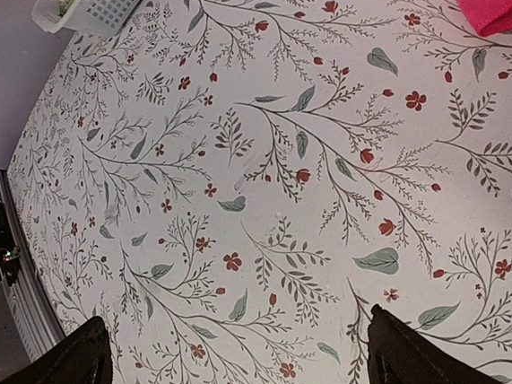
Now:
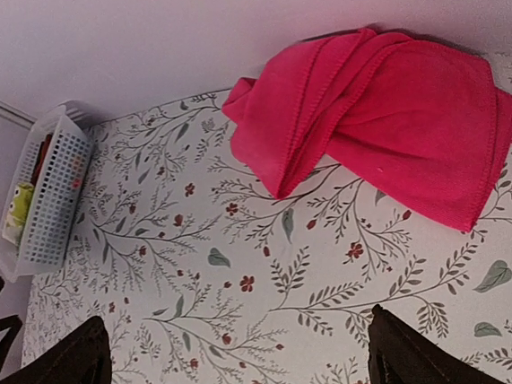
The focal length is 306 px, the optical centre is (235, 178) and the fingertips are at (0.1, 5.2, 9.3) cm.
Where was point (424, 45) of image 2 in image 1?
out of view
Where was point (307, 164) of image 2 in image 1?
[511, 20]
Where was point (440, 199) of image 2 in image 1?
out of view
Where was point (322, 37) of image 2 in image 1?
out of view
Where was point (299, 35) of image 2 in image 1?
out of view
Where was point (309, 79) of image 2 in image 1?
out of view
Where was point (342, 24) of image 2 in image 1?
out of view
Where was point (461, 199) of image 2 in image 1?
out of view
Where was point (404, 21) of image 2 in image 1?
out of view
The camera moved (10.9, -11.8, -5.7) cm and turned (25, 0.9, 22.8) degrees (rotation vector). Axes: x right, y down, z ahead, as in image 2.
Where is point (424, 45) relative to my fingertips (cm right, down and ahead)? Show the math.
In image 1: out of view, so can't triangulate
Depth by eye ≈ 20.6 cm
Right of the camera ≈ 15.9 cm
Down from the camera ≈ -11.1 cm
From the fingertips = (right, down, depth) - fingertips = (15.9, -11.1, 20.6) - (0.1, 5.2, 9.3) = (15.8, -16.3, 11.3) cm
Between the fingers? no
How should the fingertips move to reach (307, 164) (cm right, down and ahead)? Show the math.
In image 1: (511, 20)
Lens distortion: too large to triangulate
Depth by eye ≈ 27.7 cm
Right of the camera = (x - centre x) * depth / focal length = (307 - 235) * 27.7 / 306 = 6.5 cm
Down from the camera = (y - centre y) * depth / focal length = (164 - 178) * 27.7 / 306 = -1.3 cm
From the fingertips = (right, down, depth) - fingertips = (6.5, -1.3, 27.7) - (0.1, 5.2, 9.3) = (6.4, -6.5, 18.4) cm
Between the fingers? no
